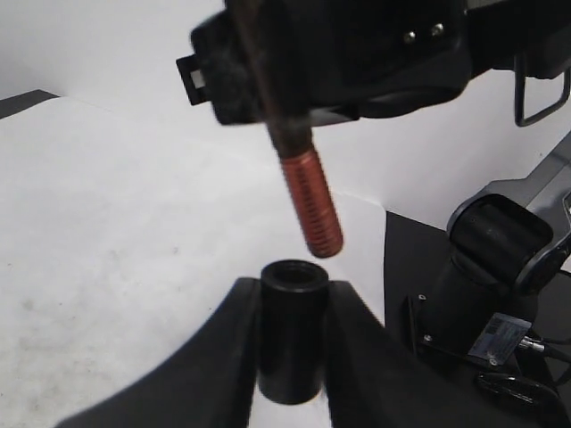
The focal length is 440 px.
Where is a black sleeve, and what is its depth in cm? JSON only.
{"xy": [293, 325], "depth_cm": 10.5}
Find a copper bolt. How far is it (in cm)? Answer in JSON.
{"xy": [312, 201], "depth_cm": 10.0}
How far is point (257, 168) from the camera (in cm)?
74.2
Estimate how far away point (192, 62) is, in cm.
18.4
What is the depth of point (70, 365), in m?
0.344
